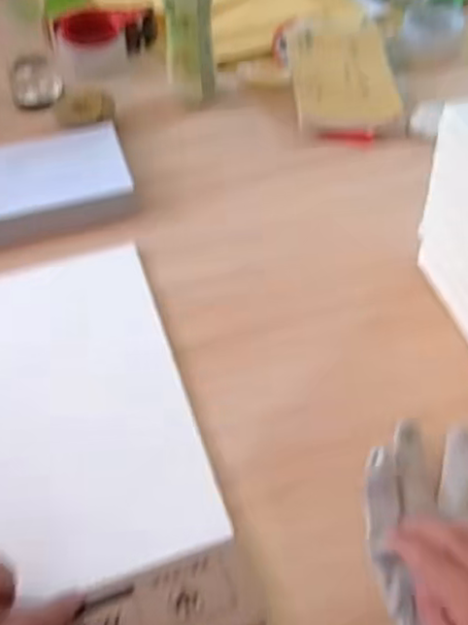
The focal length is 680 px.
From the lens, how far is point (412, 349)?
0.621 m

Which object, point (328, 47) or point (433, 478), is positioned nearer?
point (433, 478)

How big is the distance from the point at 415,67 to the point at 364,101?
0.492 feet

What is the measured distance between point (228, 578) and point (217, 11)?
81.3cm

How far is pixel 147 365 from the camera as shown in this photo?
65.6 cm

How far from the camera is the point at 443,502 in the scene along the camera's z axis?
1.708ft

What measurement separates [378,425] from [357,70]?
48.5cm

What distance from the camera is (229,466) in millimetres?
541

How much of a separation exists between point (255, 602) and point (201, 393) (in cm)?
16.1

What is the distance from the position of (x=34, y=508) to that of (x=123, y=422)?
10.2 centimetres

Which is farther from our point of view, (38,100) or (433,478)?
(38,100)

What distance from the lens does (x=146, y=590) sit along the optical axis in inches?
19.14

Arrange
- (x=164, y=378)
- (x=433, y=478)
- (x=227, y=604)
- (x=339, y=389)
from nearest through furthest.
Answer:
(x=227, y=604)
(x=433, y=478)
(x=339, y=389)
(x=164, y=378)

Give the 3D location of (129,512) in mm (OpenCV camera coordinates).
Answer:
(-91, 172, 619)

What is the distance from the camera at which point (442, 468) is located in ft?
1.734

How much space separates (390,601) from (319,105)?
0.554 metres

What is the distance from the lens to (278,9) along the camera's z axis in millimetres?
1000

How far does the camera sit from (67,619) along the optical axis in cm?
47.0

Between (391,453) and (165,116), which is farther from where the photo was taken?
(165,116)

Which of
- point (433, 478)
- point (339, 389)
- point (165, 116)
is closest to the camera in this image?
point (433, 478)

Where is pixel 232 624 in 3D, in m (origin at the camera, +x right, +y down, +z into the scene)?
(-0.001, 0.201, 0.472)

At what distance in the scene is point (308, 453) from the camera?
55.5 centimetres

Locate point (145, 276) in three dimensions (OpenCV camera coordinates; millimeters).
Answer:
(-88, -37, 671)
